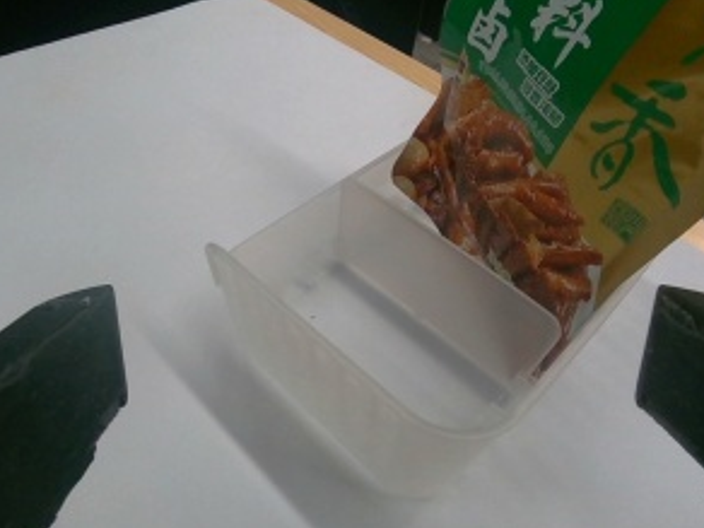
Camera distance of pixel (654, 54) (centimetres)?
17.1 centimetres

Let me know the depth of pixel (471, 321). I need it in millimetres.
262 millimetres

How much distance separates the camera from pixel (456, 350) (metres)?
0.280 metres

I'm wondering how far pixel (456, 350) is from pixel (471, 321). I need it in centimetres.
2.5 centimetres

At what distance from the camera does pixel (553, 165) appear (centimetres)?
21.5 centimetres

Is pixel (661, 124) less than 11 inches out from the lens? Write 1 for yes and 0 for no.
1

